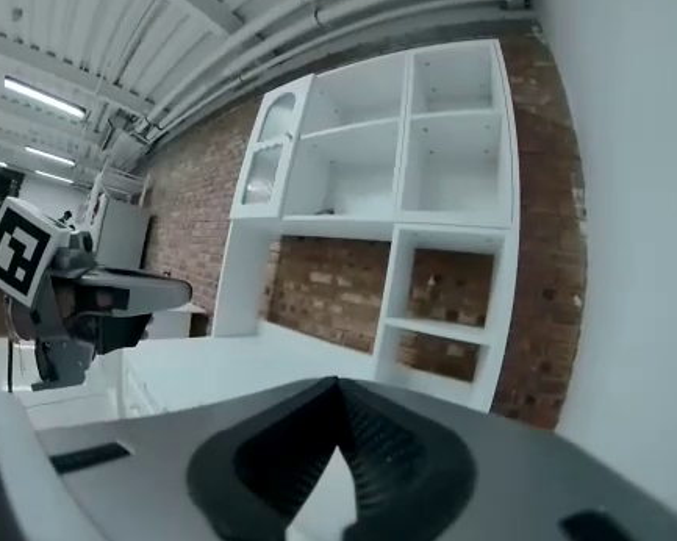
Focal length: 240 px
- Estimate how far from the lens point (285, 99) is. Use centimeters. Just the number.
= 88.7
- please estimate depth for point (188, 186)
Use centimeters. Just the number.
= 184.9
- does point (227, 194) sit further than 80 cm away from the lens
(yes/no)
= yes
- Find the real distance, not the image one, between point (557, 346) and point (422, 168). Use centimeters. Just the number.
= 76.6
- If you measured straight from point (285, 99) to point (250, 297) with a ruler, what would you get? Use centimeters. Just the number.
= 90.9
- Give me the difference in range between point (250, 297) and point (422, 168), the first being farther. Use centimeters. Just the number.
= 32.5
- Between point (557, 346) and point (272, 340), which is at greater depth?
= point (272, 340)
